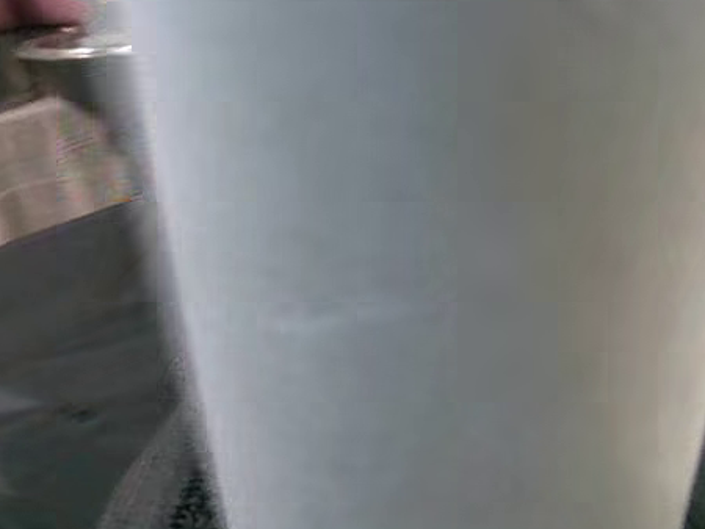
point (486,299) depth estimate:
4.7 centimeters.
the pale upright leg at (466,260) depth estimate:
4.5 centimeters.
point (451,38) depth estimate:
4.0 centimeters.
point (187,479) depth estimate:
6.5 centimeters.
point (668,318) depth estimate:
5.0 centimeters.
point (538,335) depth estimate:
4.8 centimeters.
